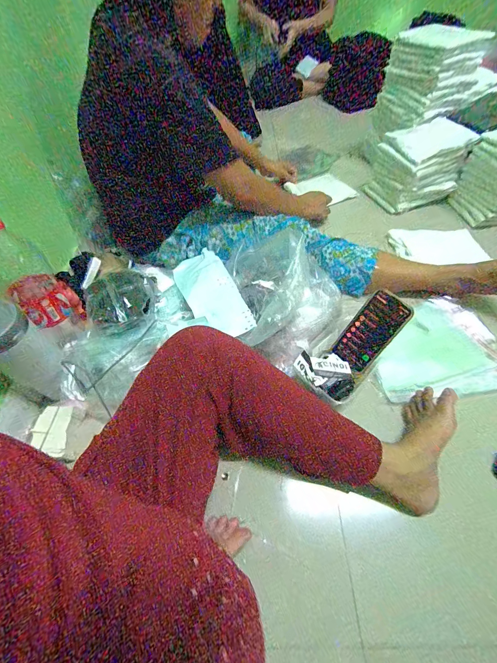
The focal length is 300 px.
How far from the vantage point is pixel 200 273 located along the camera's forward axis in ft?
1.981

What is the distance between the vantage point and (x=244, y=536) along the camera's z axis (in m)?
0.445

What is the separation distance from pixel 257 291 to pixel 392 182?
22.55 inches

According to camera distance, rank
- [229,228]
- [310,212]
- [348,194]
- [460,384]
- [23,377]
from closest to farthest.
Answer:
[23,377] < [460,384] < [229,228] < [310,212] < [348,194]

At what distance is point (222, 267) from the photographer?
60.3cm

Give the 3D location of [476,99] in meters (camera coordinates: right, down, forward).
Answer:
(0.677, -0.689, 0.873)

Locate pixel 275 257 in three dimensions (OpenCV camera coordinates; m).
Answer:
(0.057, -0.161, 0.638)

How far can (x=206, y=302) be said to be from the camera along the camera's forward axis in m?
0.577

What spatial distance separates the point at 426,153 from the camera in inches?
29.94

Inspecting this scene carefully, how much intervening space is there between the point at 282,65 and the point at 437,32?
840 millimetres

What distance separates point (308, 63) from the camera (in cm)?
132.5

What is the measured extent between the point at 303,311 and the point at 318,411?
0.695ft

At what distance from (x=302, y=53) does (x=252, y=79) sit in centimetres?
24.2

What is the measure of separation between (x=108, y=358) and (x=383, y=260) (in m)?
0.616

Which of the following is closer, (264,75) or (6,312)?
(6,312)

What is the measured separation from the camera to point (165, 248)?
27.52 inches

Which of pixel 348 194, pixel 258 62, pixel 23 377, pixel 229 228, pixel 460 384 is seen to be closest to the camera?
pixel 23 377

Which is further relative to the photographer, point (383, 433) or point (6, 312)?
point (383, 433)

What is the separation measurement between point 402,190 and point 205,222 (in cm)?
56.4

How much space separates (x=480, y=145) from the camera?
30.07 inches

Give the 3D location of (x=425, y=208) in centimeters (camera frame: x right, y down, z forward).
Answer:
(52.4, -36.4, 87.0)

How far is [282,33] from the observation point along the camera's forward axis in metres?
1.246

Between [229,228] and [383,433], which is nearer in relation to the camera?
[383,433]
